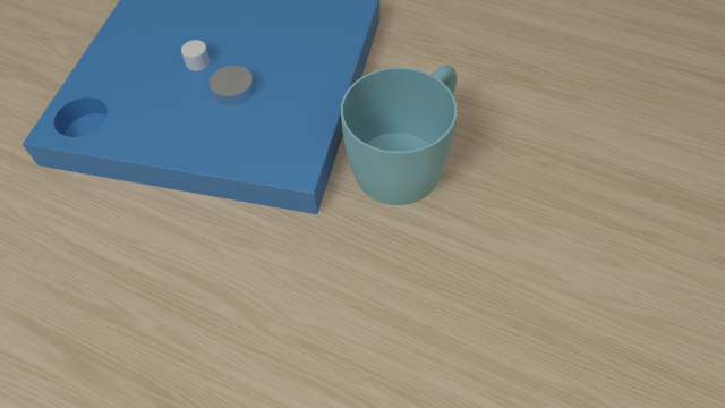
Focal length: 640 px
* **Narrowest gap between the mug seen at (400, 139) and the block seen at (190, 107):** 0.4 in
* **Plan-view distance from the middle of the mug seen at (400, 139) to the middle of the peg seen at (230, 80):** 5.1 in
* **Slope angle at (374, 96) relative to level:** 88 deg
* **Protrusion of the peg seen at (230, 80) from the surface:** 0.4 in
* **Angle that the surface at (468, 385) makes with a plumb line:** 90 deg
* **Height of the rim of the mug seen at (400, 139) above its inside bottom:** 2.2 in
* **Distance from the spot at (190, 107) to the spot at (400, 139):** 5.9 in
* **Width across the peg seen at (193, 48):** 0.7 in
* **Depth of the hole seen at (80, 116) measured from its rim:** 0.7 in
